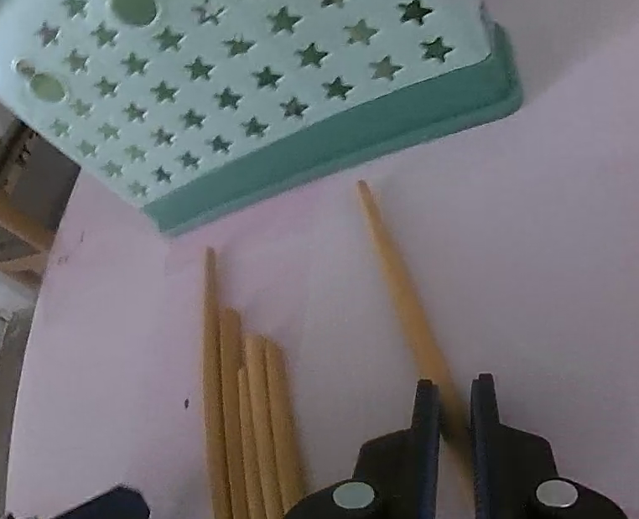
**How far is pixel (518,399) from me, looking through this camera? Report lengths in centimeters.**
11.7

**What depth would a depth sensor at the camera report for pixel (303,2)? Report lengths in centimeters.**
14.2

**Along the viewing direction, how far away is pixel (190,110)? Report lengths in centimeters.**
18.5

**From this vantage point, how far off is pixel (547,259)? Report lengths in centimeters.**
13.0

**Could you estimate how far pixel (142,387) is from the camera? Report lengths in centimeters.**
21.1

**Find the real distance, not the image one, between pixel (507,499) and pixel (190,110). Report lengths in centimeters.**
16.6

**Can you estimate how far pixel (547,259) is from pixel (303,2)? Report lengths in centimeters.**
10.4

